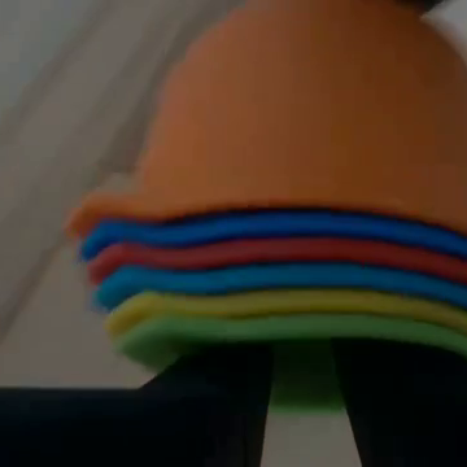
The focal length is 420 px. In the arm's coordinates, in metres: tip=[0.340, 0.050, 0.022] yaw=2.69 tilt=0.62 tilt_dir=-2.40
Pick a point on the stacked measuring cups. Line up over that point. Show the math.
Stacked measuring cups: pixel (306, 260)
Where the gripper would land: (309, 310)
Gap right in the image ≈ -0.016 m
Gap up in the image ≈ 0.007 m
Image right, in the arm's axes = (cos(yaw), sin(yaw)) = (cos(2.69), sin(2.69)) = (-0.900, 0.436)
Image up, in the arm's axes = (-sin(yaw), cos(yaw)) = (-0.436, -0.900)
Move = gap right · image right + gap up · image up = -0.016 · (-0.900, 0.436) + 0.007 · (-0.436, -0.900) = (0.011, -0.013) m
Target = tip + move = (0.340, 0.050) + (0.011, -0.013) = (0.351, 0.037) m
Distance to move = √(0.011² + (-0.013)²) = 0.017 m
Lined up to begin with (within 0.02 m)? 0.017 < 0.02, so yes
